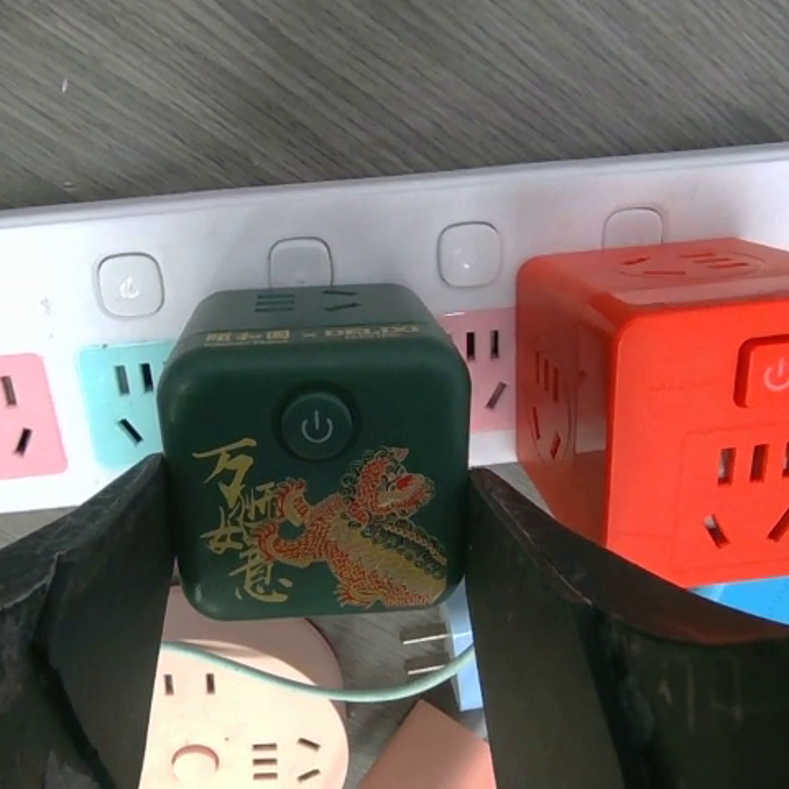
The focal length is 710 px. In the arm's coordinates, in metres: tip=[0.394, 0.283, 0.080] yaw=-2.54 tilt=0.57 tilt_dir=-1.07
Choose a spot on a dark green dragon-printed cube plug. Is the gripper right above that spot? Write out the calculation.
Dark green dragon-printed cube plug: at (314, 377)
Where the gripper would land: (321, 476)
Gap right in the picture: about -0.002 m
Gap up in the picture: about 0.028 m
Picture right, in the arm's axes = (cos(yaw), sin(yaw)) = (cos(-2.54), sin(-2.54)) = (-0.824, -0.566)
Picture up, in the arm's axes = (-sin(yaw), cos(yaw)) = (0.566, -0.824)
Move = gap right * picture right + gap up * picture up = -0.002 * (-0.824, -0.566) + 0.028 * (0.566, -0.824) = (0.017, -0.022) m
Goal = tip + move = (0.394, 0.283) + (0.017, -0.022) = (0.411, 0.261) m
Distance to move = sqrt(0.017^2 + (-0.022)^2) = 0.028 m
Lined up (within 0.02 m)? 0.028 >= 0.02, so no
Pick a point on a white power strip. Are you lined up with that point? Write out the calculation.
White power strip: at (73, 280)
Where the gripper would land: (321, 476)
Gap right in the picture: about -0.058 m
Gap up in the picture: about 0.035 m
Picture right, in the arm's axes = (cos(yaw), sin(yaw)) = (cos(-2.54), sin(-2.54)) = (-0.824, -0.566)
Picture up, in the arm's axes = (-sin(yaw), cos(yaw)) = (0.566, -0.824)
Move = gap right * picture right + gap up * picture up = -0.058 * (-0.824, -0.566) + 0.035 * (0.566, -0.824) = (0.068, 0.004) m
Goal = tip + move = (0.394, 0.283) + (0.068, 0.004) = (0.462, 0.287) m
Distance to move = sqrt(0.068^2 + 0.004^2) = 0.068 m
Lined up (within 0.02 m)? 0.068 >= 0.02, so no
